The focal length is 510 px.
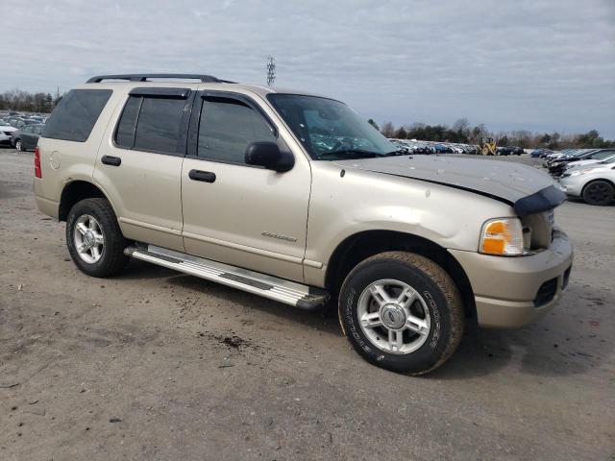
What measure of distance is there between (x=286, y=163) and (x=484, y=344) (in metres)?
2.10

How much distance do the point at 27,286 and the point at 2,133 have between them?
25.4m

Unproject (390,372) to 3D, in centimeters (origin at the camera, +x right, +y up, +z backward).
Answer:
(57, -97, -347)

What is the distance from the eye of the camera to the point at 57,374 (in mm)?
3268

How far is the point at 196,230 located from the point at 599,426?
3.17 m

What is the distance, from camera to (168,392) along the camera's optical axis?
3102 millimetres

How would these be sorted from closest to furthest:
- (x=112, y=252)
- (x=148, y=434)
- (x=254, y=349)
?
(x=148, y=434), (x=254, y=349), (x=112, y=252)

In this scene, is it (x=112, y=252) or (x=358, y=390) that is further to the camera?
(x=112, y=252)

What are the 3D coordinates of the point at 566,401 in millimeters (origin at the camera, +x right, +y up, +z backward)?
(1615, -1070, -3178)

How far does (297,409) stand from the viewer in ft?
9.78

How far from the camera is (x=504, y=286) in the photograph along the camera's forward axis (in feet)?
10.0

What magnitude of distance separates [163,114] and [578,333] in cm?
405

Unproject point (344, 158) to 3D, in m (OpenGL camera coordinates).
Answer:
(0.29, 0.56, -4.01)

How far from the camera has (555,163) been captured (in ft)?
74.6

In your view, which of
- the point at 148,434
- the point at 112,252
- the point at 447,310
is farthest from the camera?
the point at 112,252

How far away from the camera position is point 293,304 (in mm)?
3707

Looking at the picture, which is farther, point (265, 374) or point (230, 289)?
point (230, 289)

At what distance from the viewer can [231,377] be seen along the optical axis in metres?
3.31

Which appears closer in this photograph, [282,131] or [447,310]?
[447,310]

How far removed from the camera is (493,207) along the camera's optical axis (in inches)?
121

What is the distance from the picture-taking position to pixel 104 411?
288cm

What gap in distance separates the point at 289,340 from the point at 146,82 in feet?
9.38

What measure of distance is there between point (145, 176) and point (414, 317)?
8.81ft
